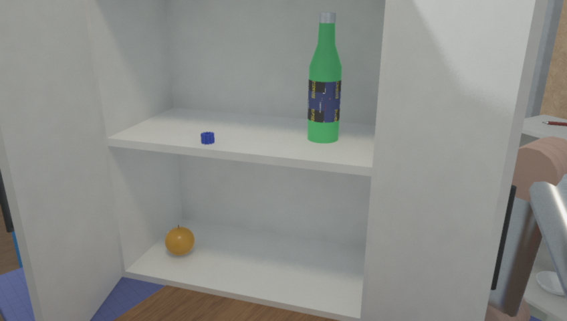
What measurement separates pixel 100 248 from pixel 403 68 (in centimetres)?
64.9

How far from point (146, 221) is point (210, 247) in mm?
157

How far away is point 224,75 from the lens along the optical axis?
40.42 inches

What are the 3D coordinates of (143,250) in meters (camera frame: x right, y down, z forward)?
(-0.319, 0.205, 1.034)

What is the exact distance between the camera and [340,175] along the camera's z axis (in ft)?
3.365

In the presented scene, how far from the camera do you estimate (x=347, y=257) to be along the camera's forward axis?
1.031 metres

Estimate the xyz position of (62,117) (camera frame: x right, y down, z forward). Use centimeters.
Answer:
(-35.7, -7.0, 73.3)

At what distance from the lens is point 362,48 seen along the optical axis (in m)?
0.918

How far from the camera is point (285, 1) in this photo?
931 millimetres

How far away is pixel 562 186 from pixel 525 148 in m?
0.065

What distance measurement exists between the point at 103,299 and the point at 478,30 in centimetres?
81.4

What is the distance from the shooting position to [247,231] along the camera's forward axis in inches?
44.74

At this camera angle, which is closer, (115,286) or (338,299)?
(338,299)

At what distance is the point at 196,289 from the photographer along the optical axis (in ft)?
3.059

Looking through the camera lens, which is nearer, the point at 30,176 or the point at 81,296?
the point at 30,176

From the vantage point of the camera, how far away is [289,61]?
0.971m

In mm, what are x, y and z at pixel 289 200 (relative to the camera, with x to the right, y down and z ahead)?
(15, 97, 1086)

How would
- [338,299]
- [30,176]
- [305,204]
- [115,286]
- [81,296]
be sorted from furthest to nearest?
[305,204], [115,286], [338,299], [81,296], [30,176]

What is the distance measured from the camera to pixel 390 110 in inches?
26.45

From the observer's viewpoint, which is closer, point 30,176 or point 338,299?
point 30,176

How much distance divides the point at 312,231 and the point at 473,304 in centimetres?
58.6

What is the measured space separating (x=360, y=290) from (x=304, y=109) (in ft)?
1.310

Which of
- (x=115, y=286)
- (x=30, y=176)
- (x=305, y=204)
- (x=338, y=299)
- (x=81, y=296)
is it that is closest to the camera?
(x=30, y=176)
